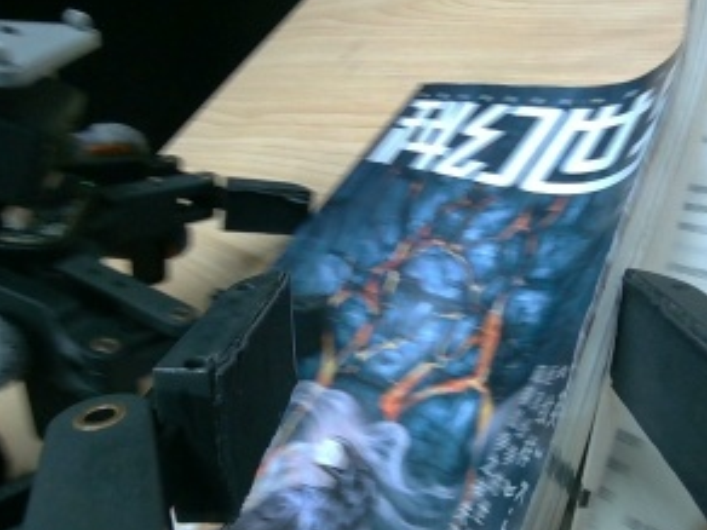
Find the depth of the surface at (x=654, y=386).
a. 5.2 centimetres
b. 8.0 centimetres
b
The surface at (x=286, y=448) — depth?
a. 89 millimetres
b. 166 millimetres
b
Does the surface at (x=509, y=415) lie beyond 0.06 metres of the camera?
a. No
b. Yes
b
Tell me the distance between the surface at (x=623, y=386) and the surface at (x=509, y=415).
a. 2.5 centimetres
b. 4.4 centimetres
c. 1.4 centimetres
b
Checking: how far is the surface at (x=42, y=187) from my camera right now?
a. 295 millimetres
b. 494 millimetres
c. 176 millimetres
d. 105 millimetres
c
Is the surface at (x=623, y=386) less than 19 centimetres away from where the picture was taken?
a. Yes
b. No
a
